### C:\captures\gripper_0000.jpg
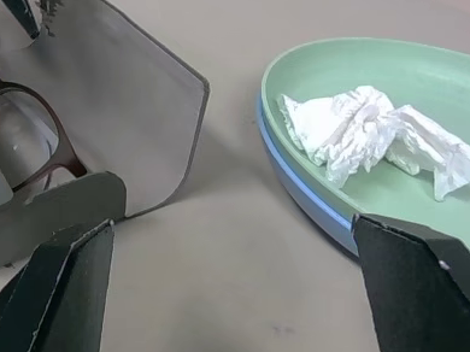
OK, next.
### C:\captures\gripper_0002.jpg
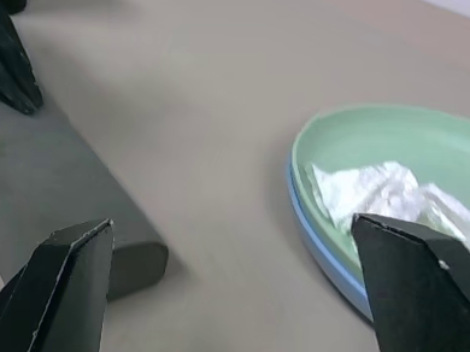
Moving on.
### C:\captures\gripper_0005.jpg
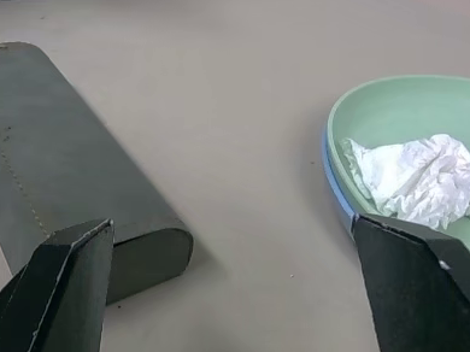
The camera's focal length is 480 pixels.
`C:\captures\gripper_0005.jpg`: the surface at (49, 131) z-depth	0.18 meters
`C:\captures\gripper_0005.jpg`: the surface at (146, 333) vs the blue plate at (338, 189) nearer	the surface at (146, 333)
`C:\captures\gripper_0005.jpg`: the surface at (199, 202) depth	0.21 meters
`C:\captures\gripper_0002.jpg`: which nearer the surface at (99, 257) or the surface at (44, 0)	the surface at (99, 257)
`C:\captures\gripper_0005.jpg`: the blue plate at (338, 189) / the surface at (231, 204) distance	0.05 meters
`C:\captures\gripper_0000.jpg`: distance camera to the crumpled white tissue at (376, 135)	0.20 meters
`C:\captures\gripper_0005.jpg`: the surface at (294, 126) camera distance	0.27 meters
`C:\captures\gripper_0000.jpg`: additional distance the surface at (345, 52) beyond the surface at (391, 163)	0.05 meters
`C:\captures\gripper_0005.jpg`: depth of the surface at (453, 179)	0.19 meters
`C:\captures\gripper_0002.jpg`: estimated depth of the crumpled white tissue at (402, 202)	0.21 meters
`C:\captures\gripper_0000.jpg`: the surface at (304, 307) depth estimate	0.17 meters
